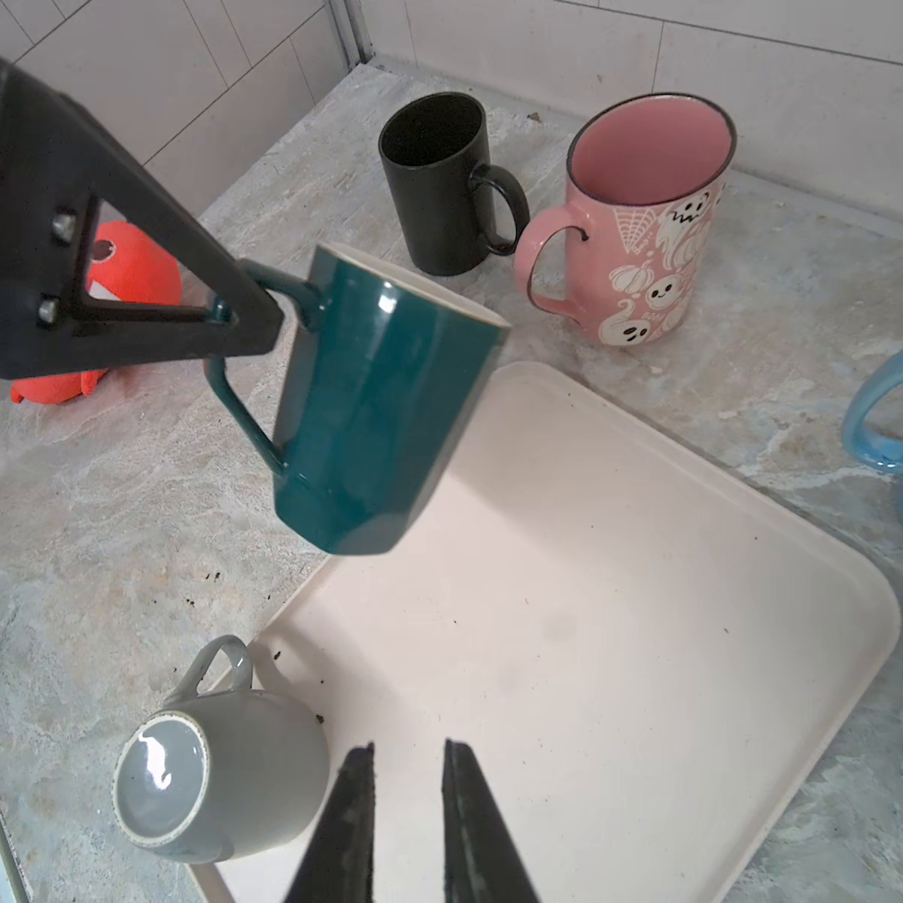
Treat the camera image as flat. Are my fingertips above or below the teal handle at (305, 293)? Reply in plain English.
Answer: The fingertips appear below the teal handle at (305, 293) in the camera image.
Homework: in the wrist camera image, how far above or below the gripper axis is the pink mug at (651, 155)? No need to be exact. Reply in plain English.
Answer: A correction of 0.12 m up.
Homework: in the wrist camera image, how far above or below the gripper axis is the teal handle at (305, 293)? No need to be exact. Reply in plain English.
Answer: A correction of 0.06 m up.
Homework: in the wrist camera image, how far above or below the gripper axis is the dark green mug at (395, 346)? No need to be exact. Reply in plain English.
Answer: A correction of 0.05 m up.
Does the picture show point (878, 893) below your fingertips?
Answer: Yes.
